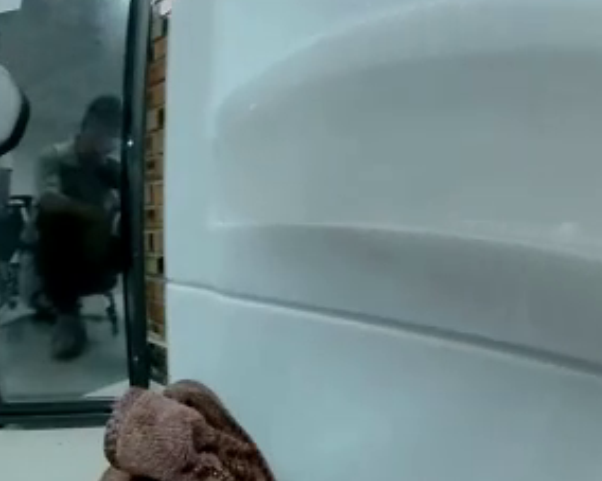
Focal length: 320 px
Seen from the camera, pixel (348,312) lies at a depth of 0.083 metres.
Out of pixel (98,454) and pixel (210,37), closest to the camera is pixel (210,37).
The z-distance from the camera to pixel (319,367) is 0.086 metres.
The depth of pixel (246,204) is 0.098 metres.
